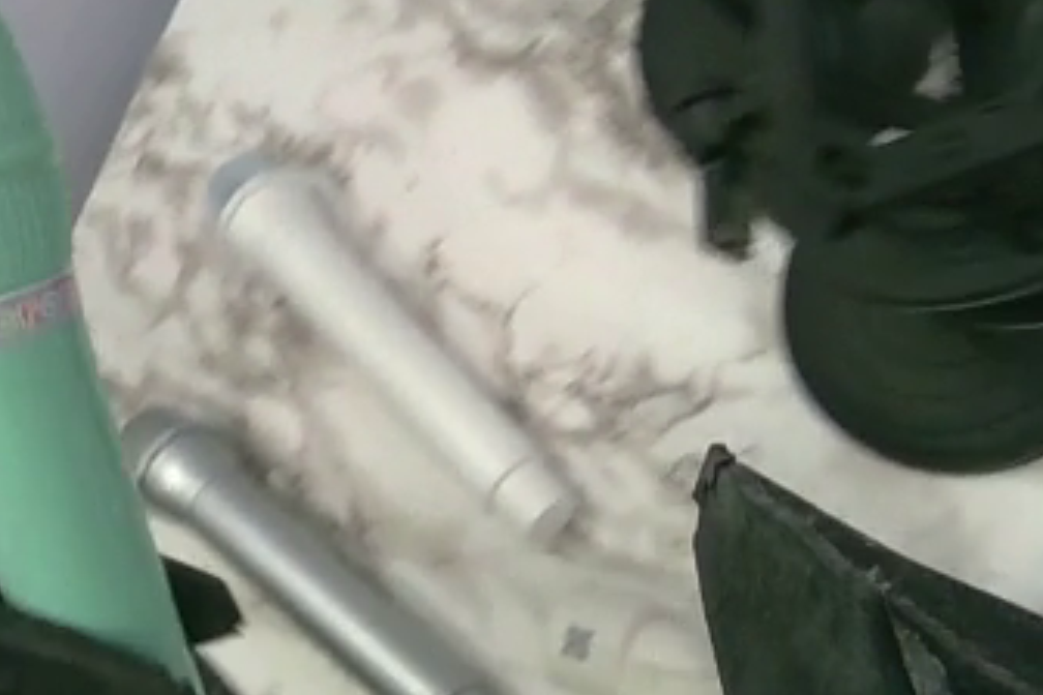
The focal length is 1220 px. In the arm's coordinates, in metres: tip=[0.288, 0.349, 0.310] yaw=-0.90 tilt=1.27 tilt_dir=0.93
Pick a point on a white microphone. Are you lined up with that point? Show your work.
White microphone: at (277, 218)
Going straight down, the gripper lands at: (976, 622)
Offset right in the image ≈ -0.248 m
Offset up in the image ≈ 0.184 m
Image right, in the arm's axes = (cos(yaw), sin(yaw)) = (cos(-0.90), sin(-0.90)) = (0.622, -0.783)
Image up, in the arm's axes = (-sin(yaw), cos(yaw)) = (0.783, 0.622)
Move = offset right · image right + offset up · image up = -0.248 · (0.622, -0.783) + 0.184 · (0.783, 0.622) = (-0.010, 0.309) m
Target = tip + move = (0.288, 0.349) + (-0.010, 0.309) = (0.278, 0.658) m
Distance to move = √((-0.010)² + 0.309²) = 0.309 m
Lined up (within 0.02 m)? 0.309 ≥ 0.02, so no
